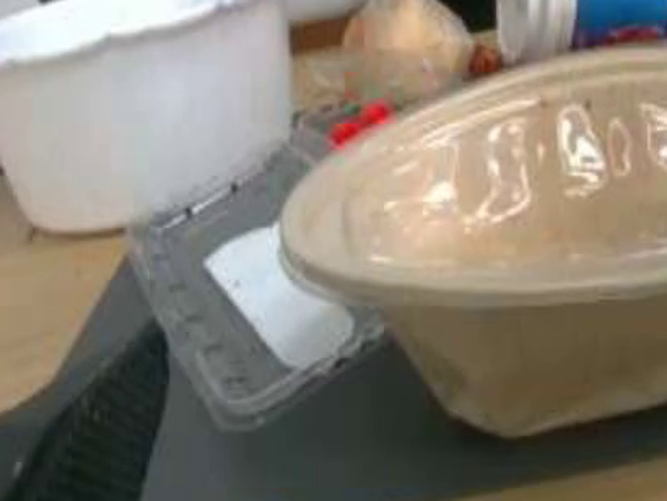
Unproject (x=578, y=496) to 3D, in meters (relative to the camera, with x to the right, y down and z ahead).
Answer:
(0.076, 0.057, 0.234)

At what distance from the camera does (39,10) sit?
62.1cm

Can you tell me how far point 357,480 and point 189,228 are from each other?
22.0cm

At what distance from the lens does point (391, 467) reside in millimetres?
266

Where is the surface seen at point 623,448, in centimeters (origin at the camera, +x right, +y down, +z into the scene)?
(9.4, 4.8, 24.5)

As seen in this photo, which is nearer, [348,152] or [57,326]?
[348,152]

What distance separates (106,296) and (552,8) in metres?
0.297

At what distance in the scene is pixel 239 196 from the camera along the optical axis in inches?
18.97

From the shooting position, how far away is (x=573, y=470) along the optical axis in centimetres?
24.3

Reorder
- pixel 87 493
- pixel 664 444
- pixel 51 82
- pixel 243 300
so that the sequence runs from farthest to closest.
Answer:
pixel 51 82
pixel 243 300
pixel 664 444
pixel 87 493

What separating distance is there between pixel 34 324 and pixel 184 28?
14.4cm

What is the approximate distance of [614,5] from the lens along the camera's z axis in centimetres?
50.7

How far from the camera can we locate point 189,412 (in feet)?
1.046

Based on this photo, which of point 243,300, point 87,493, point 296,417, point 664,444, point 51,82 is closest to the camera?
point 87,493

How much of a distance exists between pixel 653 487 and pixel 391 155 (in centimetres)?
13.2

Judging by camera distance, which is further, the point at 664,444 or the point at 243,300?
the point at 243,300

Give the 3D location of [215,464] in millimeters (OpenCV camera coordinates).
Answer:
(-40, 58, 291)

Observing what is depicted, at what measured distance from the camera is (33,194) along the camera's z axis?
19.91 inches

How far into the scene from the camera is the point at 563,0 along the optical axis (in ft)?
1.622

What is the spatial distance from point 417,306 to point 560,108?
135mm

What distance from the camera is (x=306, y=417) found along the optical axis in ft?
0.981

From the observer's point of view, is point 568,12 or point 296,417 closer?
point 296,417

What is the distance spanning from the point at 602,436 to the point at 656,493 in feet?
0.089
